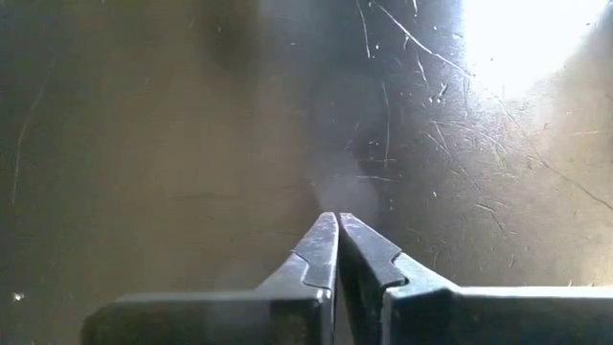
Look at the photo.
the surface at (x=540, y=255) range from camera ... 18.1 centimetres
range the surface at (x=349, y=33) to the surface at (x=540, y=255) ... 18.2 centimetres
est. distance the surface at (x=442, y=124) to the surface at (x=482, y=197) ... 5.1 centimetres
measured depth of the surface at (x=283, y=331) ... 3.7 centimetres
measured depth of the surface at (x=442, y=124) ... 19.8 centimetres
